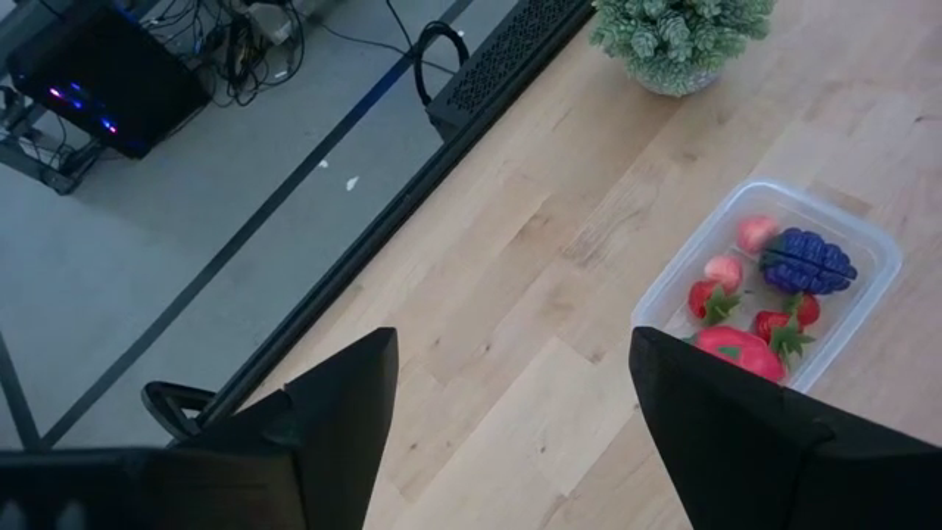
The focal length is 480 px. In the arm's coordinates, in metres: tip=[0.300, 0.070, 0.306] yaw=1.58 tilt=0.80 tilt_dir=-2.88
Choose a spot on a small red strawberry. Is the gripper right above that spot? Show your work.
Small red strawberry: at (780, 329)
Where the gripper would land: (586, 446)
Gap right in the picture ≈ 0.150 m
Gap up in the picture ≈ 0.076 m
Picture right, in the arm's axes = (cos(yaw), sin(yaw)) = (cos(1.58), sin(1.58)) = (-0.009, 1.000)
Picture up, in the arm's axes = (-sin(yaw), cos(yaw)) = (-1.000, -0.009)
Move = gap right × picture right + gap up × picture up = 0.150 × (-0.009, 1.000) + 0.076 × (-1.000, -0.009) = (-0.077, 0.149) m
New position = tip + move = (0.300, 0.070) + (-0.077, 0.149) = (0.223, 0.219) m
Length of the move = √((-0.077)² + 0.149²) = 0.168 m
Lined up (within 0.02 m)? 0.168 ≥ 0.02, so no
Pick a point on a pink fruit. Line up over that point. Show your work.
Pink fruit: at (724, 267)
Where the gripper would land: (586, 446)
Gap right in the picture ≈ 0.124 m
Gap up in the picture ≈ 0.132 m
Picture right, in the arm's axes = (cos(yaw), sin(yaw)) = (cos(1.58), sin(1.58)) = (-0.009, 1.000)
Picture up, in the arm's axes = (-sin(yaw), cos(yaw)) = (-1.000, -0.009)
Move = gap right × picture right + gap up × picture up = 0.124 × (-0.009, 1.000) + 0.132 × (-1.000, -0.009) = (-0.133, 0.123) m
New position = tip + move = (0.300, 0.070) + (-0.133, 0.123) = (0.167, 0.193) m
Length of the move = √((-0.133)² + 0.123²) = 0.181 m
Lined up before moving (within 0.02 m)? 0.181 ≥ 0.02, so no
